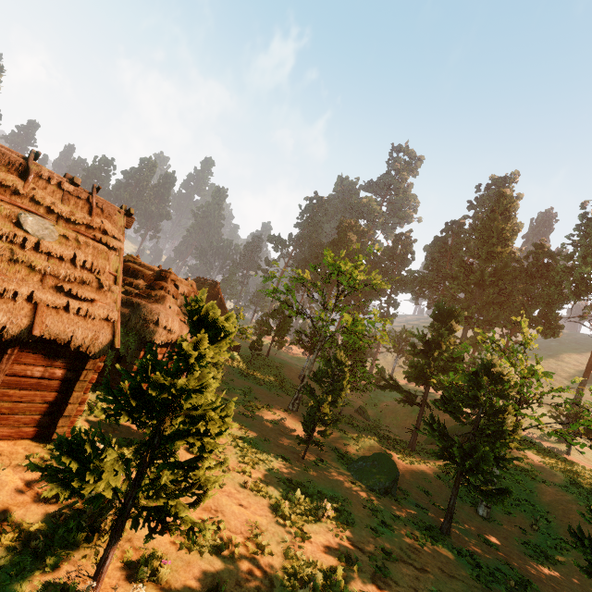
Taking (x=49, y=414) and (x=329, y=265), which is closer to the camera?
(x=49, y=414)

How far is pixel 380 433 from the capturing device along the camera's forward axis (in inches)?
1105

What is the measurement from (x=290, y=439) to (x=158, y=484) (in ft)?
47.3

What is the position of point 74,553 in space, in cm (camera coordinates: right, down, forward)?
(-484, 562, 646)

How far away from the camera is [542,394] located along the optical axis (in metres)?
17.2

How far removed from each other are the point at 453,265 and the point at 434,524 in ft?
144

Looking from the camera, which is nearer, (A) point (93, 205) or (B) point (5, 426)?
(B) point (5, 426)

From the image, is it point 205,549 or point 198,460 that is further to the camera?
point 205,549

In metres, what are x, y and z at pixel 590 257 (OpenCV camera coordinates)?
(34.37, -4.48, 34.53)

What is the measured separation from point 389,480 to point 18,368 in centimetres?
1727

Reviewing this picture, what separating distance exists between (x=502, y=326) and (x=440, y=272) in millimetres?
14089

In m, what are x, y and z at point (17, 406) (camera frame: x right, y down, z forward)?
(-7.93, 3.14, 8.41)

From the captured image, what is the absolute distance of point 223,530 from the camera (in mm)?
8867

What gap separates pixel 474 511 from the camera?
58.9ft

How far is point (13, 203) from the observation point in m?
9.06

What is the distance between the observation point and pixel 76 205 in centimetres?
1093

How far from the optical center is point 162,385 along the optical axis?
18.5 feet

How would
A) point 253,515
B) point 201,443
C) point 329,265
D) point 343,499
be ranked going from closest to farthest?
point 201,443
point 253,515
point 343,499
point 329,265

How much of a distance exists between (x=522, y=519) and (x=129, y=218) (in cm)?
2794

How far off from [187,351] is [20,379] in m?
6.57

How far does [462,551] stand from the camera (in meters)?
13.0

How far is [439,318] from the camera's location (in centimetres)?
2877

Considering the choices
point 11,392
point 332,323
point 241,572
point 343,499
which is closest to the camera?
point 241,572
